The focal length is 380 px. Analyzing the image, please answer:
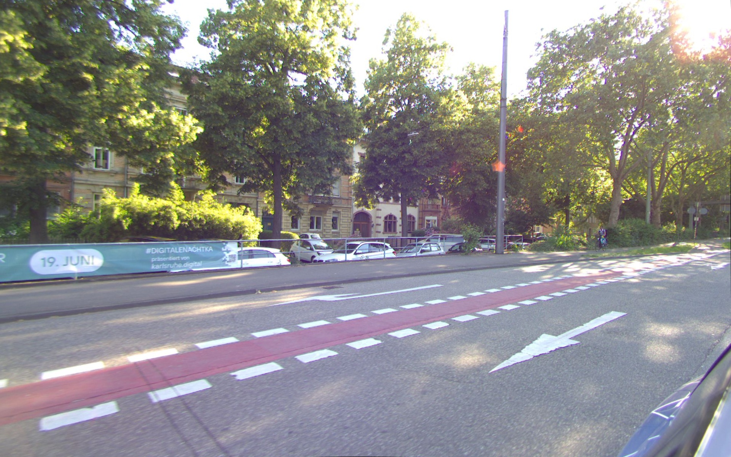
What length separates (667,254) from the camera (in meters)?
21.2

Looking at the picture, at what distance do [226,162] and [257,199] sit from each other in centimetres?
1653

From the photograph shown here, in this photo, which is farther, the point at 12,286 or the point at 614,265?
the point at 614,265

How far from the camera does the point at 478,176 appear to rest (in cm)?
2769

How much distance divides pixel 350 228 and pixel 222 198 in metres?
14.7

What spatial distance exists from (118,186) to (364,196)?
59.4 feet

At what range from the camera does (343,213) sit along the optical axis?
4171 cm

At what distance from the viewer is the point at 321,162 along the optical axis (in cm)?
1909

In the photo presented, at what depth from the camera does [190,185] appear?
99.5 feet

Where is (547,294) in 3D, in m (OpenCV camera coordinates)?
(4.19, 1.51, 8.50)

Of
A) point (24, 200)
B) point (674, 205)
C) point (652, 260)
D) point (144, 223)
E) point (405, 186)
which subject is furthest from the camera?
point (674, 205)

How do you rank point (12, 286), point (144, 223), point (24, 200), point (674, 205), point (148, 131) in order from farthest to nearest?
point (674, 205)
point (144, 223)
point (24, 200)
point (148, 131)
point (12, 286)

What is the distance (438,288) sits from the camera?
9296mm

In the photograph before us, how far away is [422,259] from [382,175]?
41.3 ft

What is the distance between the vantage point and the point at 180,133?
1299cm

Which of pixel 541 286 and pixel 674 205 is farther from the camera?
pixel 674 205

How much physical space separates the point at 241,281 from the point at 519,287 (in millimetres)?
6867

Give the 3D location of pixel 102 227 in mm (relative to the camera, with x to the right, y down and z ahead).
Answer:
(-14266, 164, 20936)

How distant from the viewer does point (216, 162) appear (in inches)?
715

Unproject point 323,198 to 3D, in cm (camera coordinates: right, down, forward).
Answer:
(-381, -246, 3865)

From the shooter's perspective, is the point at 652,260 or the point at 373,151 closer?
the point at 652,260

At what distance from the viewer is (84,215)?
21.7 m

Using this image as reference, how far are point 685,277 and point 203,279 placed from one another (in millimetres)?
13797
